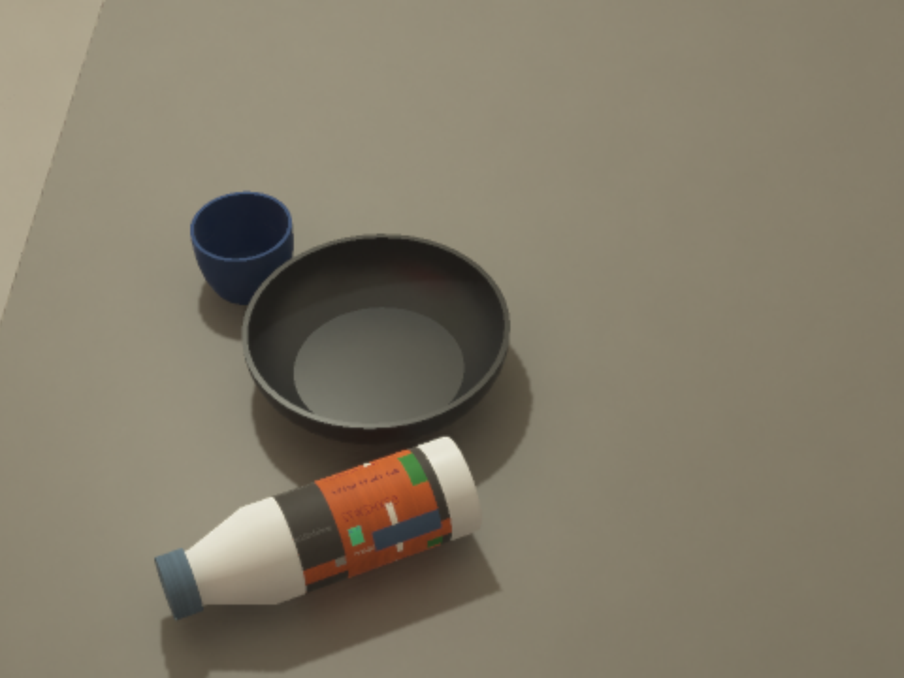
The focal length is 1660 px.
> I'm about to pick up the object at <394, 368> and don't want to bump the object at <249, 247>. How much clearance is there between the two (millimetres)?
7
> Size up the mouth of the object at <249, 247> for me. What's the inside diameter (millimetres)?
51
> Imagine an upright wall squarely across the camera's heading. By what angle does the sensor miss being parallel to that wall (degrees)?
47
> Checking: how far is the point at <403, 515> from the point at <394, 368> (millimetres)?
128
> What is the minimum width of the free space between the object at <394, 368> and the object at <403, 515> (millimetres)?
12
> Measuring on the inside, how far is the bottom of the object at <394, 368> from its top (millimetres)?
32
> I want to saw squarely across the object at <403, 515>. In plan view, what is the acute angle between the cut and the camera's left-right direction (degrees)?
67
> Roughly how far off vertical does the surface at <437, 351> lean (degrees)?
90
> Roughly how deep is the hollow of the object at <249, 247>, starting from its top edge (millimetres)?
37
